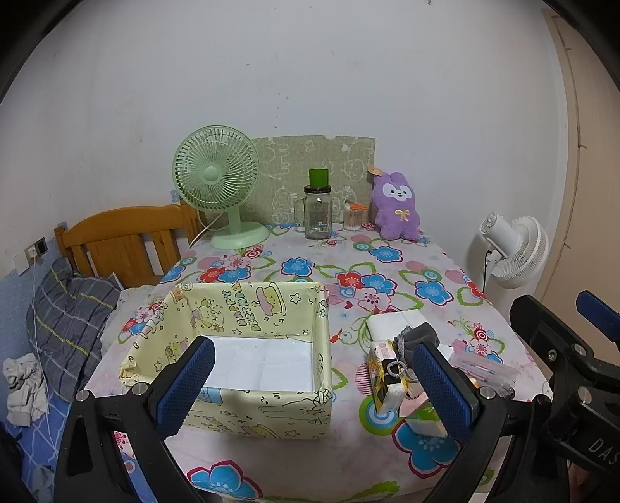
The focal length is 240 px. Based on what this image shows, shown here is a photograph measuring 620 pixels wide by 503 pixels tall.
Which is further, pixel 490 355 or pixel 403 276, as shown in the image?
pixel 403 276

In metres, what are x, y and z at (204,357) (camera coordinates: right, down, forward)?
(-0.050, 0.040, 0.097)

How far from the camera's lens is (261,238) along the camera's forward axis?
655mm

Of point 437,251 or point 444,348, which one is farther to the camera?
point 437,251

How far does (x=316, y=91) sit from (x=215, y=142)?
1.183 feet

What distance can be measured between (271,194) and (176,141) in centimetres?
38.6

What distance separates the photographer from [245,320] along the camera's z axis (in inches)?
12.01

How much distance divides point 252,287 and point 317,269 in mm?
241

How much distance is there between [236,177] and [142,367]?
43.8 cm

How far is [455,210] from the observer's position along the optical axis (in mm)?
753

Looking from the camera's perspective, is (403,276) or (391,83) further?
(391,83)

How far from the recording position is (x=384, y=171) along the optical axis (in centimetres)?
68.8

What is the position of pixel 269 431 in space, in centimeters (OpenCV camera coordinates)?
(-4.1, 15.3, 18.6)

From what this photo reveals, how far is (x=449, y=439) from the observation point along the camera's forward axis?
18.0 cm

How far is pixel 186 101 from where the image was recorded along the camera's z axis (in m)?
0.545

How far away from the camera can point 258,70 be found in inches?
20.45

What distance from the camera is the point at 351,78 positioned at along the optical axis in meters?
0.542

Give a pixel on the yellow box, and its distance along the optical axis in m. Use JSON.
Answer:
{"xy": [248, 306], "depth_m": 0.297}
